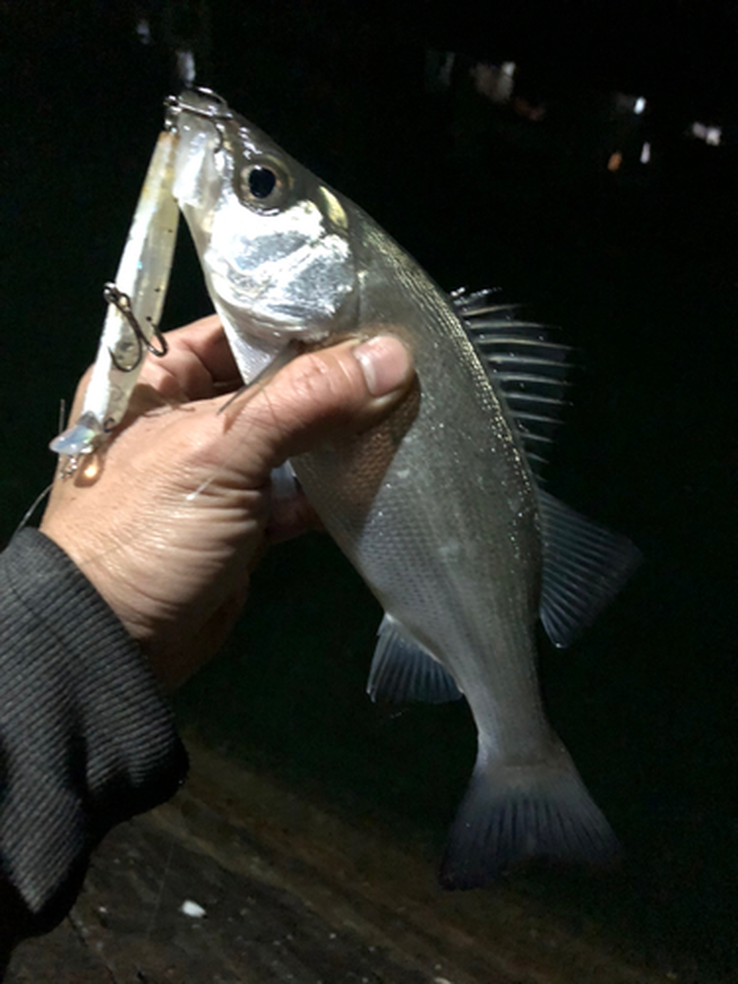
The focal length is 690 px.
Need depth of the fishing lure seen at [128, 307] from the camera. In cm, please.
Answer:
19.8 centimetres
So how far away from us is the fish seen at [420, 475] in this picture? In cm, please.
Answer:
21.2 centimetres
How far away from the viewer does the point at [95, 776] sit? In cm, please.
Answer:
19.2 centimetres
How far do you reckon the point at [95, 776] is from the fish seen at [420, 475]? In cm, please.
Answer:
12.7 centimetres
Find the depth of the point at [304, 408]. In cm, please.
Answer:
19.3 centimetres
